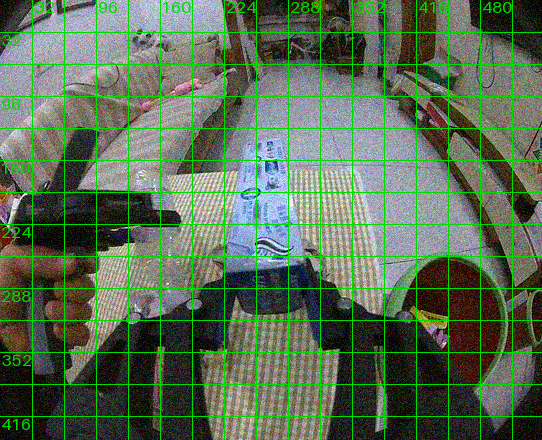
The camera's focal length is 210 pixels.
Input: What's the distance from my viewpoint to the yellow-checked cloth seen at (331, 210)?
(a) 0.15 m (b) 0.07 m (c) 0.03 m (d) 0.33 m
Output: (d) 0.33 m
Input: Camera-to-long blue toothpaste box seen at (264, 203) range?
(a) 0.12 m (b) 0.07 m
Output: (a) 0.12 m
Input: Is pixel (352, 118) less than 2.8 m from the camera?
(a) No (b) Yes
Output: (b) Yes
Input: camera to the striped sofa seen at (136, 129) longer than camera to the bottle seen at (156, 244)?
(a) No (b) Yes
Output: (b) Yes
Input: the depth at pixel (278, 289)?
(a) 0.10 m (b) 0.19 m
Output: (a) 0.10 m
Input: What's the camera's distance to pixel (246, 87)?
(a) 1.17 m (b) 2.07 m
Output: (b) 2.07 m
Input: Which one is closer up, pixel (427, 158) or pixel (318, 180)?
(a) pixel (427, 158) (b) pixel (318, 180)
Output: (b) pixel (318, 180)
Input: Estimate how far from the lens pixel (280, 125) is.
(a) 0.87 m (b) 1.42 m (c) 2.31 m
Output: (b) 1.42 m
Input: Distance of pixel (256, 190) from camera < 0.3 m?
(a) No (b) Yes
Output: (b) Yes
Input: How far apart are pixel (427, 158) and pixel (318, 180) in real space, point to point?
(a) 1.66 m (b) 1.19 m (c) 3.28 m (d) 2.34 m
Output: (b) 1.19 m
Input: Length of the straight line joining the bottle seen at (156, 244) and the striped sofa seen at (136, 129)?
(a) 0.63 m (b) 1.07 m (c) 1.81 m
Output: (b) 1.07 m
